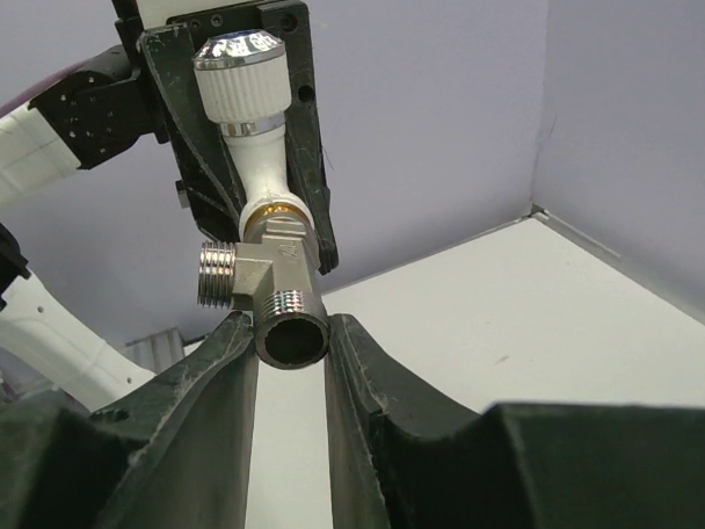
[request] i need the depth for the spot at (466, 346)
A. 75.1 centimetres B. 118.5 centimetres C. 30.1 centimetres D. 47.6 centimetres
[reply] A. 75.1 centimetres
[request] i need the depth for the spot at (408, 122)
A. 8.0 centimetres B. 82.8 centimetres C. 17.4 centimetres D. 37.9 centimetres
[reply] B. 82.8 centimetres
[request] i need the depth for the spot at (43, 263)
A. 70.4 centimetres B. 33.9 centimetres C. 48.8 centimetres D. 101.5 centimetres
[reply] A. 70.4 centimetres
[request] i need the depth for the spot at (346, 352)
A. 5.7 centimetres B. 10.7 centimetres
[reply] B. 10.7 centimetres
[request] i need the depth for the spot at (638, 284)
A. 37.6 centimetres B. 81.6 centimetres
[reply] B. 81.6 centimetres
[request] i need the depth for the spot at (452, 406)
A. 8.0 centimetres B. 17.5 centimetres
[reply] A. 8.0 centimetres
